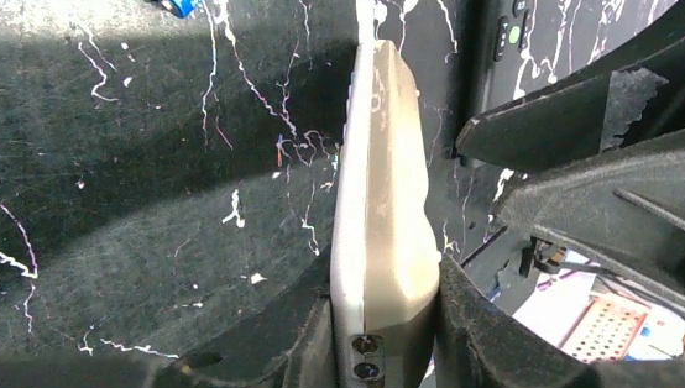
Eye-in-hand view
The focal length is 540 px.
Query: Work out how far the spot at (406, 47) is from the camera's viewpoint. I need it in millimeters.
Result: 224 millimeters
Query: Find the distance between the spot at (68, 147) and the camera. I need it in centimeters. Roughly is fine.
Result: 14 centimeters
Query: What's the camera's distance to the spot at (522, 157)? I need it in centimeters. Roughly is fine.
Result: 19 centimeters
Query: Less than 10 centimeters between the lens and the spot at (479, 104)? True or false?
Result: false
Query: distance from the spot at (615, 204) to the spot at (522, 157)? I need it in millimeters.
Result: 43 millimeters
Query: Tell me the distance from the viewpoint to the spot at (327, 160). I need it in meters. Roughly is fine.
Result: 0.22 meters
